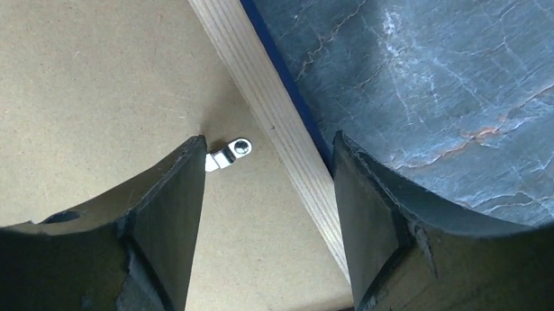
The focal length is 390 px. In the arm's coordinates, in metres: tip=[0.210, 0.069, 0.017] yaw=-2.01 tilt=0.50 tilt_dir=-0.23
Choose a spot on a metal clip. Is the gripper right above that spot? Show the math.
Metal clip: at (220, 159)
Where the gripper would land: (268, 143)
Gap right in the picture ≈ -0.020 m
Gap up in the picture ≈ -0.009 m
Picture right, in the arm's axes = (cos(yaw), sin(yaw)) = (cos(-2.01), sin(-2.01)) = (-0.425, -0.905)
Picture up, in the arm's axes = (-sin(yaw), cos(yaw)) = (0.905, -0.425)
Move = gap right × picture right + gap up × picture up = -0.020 × (-0.425, -0.905) + (-0.009) × (0.905, -0.425) = (0.000, 0.022) m
Target = tip + move = (0.210, 0.069) + (0.000, 0.022) = (0.210, 0.091) m
Length of the move = √(0.000² + 0.022²) = 0.022 m
Lined up (within 0.02 m)? 0.022 ≥ 0.02, so no
